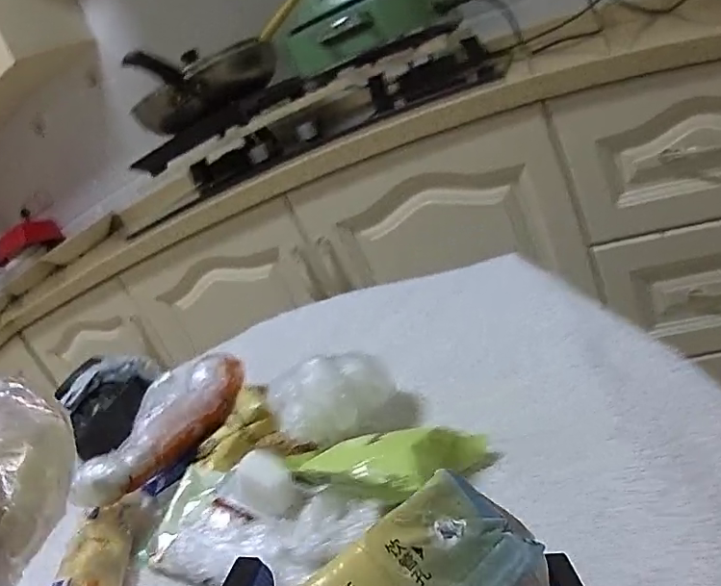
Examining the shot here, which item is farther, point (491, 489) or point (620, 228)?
point (620, 228)

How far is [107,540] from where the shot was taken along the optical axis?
28.7 cm

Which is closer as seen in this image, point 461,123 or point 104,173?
point 461,123

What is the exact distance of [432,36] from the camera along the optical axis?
82.9 cm

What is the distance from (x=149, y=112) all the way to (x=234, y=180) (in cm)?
25.1

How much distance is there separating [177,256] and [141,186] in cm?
73.3

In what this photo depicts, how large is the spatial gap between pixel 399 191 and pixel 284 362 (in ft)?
1.442

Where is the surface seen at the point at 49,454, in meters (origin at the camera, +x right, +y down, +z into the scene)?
(-0.089, 0.042, 0.148)

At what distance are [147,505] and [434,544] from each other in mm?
294

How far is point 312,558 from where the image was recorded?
22.8cm

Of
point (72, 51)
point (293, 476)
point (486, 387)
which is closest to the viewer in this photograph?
point (293, 476)

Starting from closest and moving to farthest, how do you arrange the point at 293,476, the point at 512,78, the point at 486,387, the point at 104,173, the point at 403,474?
the point at 403,474 < the point at 293,476 < the point at 486,387 < the point at 512,78 < the point at 104,173

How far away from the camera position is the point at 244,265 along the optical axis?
958 millimetres

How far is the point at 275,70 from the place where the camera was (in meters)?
1.107

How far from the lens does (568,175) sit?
0.739 meters

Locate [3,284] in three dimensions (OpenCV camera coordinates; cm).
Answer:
(-114.7, -8.2, 167.6)

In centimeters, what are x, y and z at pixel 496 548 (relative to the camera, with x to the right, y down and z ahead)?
(2.5, 4.7, 10.0)

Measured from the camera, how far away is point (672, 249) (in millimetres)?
739

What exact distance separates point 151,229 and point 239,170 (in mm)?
187

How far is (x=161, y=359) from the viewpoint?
3.672ft

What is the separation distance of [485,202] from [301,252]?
291 mm

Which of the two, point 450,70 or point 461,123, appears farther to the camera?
point 450,70

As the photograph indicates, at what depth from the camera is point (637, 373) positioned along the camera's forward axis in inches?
9.62
